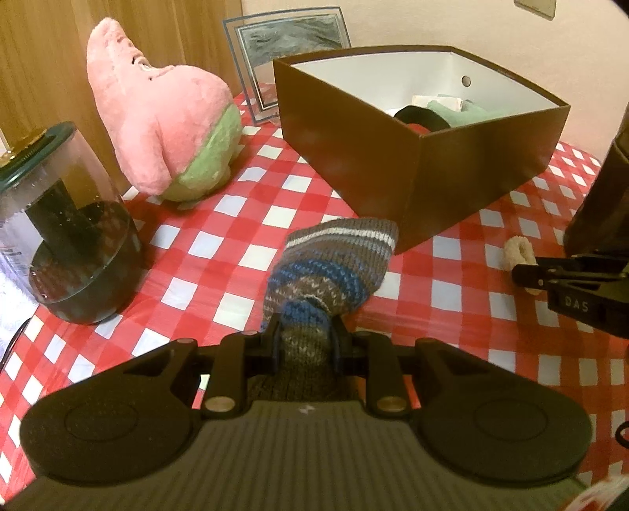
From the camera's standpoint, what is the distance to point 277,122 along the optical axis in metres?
0.420

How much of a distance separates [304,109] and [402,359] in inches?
10.75

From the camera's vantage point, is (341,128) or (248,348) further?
(341,128)

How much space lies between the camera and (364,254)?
158 mm

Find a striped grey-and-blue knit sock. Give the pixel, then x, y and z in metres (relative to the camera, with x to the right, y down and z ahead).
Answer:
(334, 260), at (0.013, 0.005, 0.152)

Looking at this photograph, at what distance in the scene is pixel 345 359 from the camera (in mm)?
97

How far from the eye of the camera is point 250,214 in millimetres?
291

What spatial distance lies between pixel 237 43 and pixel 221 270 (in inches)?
12.96

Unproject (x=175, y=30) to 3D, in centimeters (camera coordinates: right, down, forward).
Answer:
(-20.1, -33.1, 31.8)

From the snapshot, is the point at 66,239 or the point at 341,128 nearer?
the point at 66,239

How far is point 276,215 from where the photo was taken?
28.8 cm

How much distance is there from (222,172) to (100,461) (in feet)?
0.965

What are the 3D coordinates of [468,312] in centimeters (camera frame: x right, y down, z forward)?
(12.8, 5.0, 20.9)

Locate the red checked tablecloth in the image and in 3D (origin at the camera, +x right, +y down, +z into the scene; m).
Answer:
(244, 252), at (-0.058, 0.001, 0.260)

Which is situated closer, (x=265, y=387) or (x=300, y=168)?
(x=265, y=387)

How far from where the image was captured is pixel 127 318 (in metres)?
0.220

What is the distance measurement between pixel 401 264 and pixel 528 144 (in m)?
0.203

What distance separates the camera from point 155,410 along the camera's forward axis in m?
0.052

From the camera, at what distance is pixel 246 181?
1.068 ft
